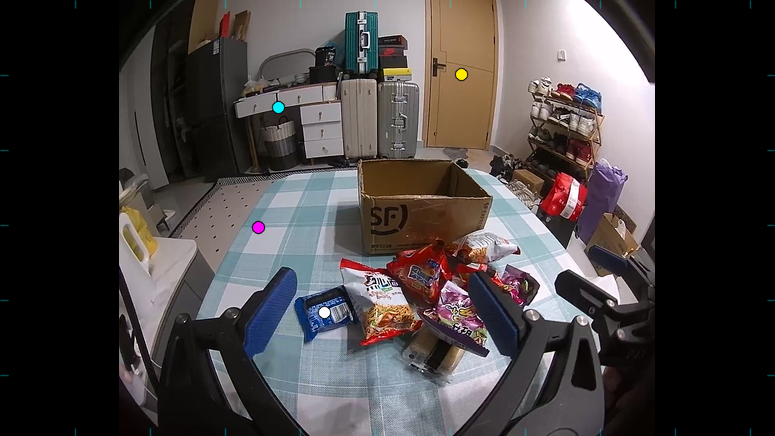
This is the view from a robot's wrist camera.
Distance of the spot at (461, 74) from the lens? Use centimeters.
198 cm
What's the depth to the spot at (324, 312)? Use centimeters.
22 cm
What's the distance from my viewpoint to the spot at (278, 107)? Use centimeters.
143 cm
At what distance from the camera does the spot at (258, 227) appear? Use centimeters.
39 cm
